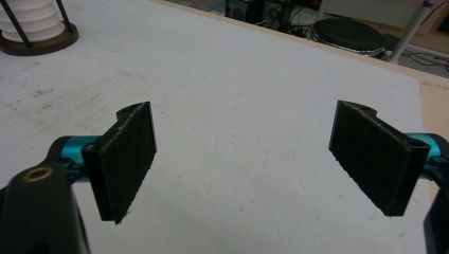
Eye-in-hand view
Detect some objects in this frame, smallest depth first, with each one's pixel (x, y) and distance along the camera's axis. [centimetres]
- white paper lantern lamp: [27, 26]; 31.4 cm
- dark green round stool: [345, 34]; 97.4 cm

